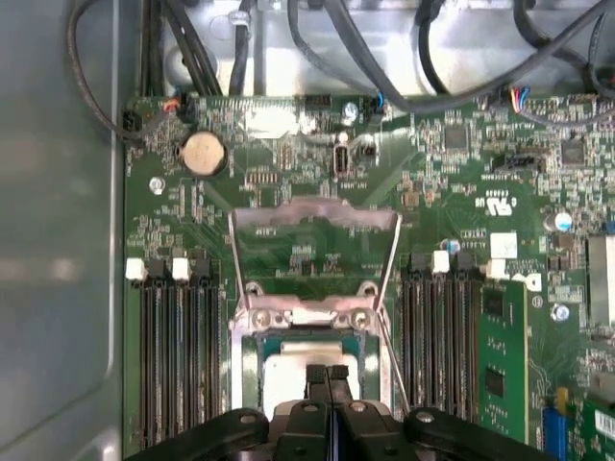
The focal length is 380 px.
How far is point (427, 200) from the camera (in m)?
0.185
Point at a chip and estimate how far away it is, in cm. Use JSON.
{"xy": [494, 379], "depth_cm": 16.4}
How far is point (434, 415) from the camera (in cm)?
10.8
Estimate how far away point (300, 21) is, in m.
0.202
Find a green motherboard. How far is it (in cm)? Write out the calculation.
Position in the image: (487, 202)
Opposite edges: (126, 275), (607, 279)
Size in the image = sqrt((607 - 126)**2 + (279 - 275)**2) = 481 px
Physical size ~ 21.7 cm
Depth = focal length * physical size / size in the image = 380 * 21.7 / 481 = 17.1 cm
